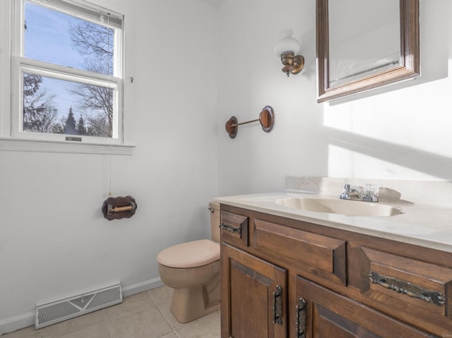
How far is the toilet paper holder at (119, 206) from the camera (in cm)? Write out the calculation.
Endpoints: (101, 208), (137, 207)
Physical size ≈ 28.3 cm
Size in pixels = √((137 - 101)² + (208 - 207)²) = 36 px
Focal length ≈ 230 px
Distance from the camera = focal length × physical size / size in pixels = 230 × 28.3 / 36 = 180.8 cm
